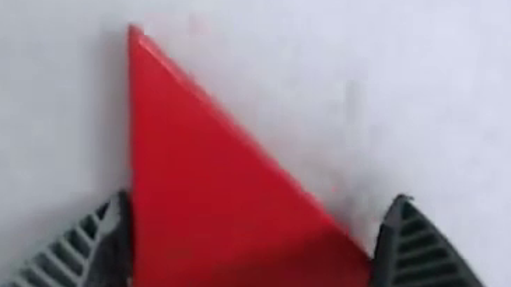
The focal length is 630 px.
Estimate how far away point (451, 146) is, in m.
0.12
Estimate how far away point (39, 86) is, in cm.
11.2
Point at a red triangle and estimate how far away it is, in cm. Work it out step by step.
Position in the image: (245, 270)
Edges: (135, 232), (342, 230)
Size in the image = √((342 - 135)² + (232 - 230)²) = 207 px
Real size ≈ 3.9 cm
Depth = focal length · real size / size in the image = 630 · 3.9 / 207 = 11.9 cm
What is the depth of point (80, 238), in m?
0.11
